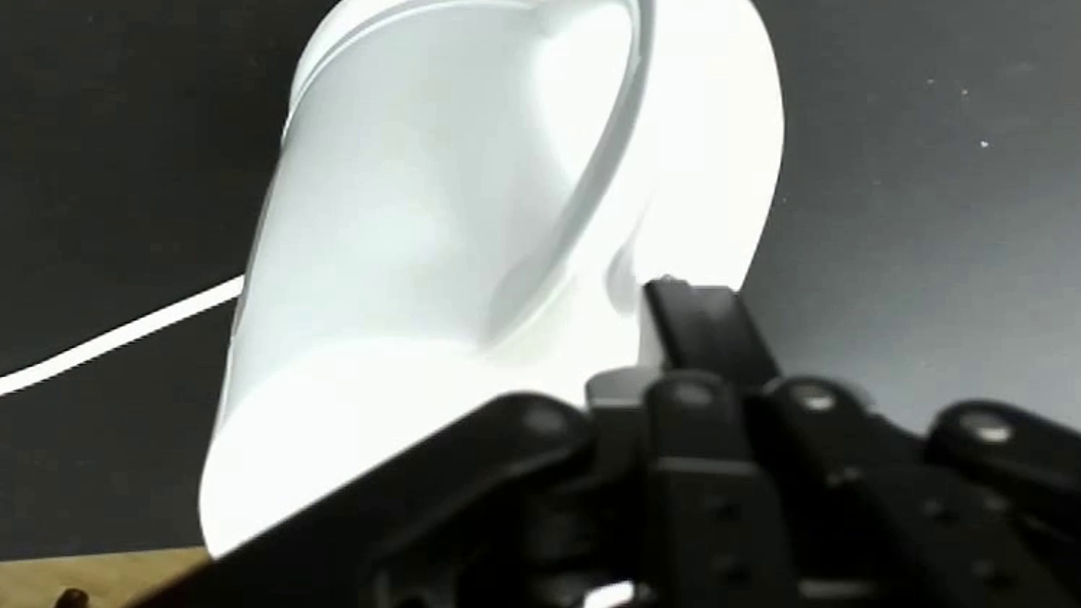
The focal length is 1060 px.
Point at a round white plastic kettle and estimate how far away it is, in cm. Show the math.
Position in the image: (532, 155)
Endpoints: (246, 286), (773, 64)
Apparent size = sqrt((773 - 246)**2 + (286 - 64)**2) = 572 px
True size ~ 13.1 cm
Depth = focal length * true size / apparent size = 1060 * 13.1 / 572 = 24.3 cm
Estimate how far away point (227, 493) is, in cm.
23.0
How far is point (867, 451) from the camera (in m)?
0.115
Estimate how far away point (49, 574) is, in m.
1.887
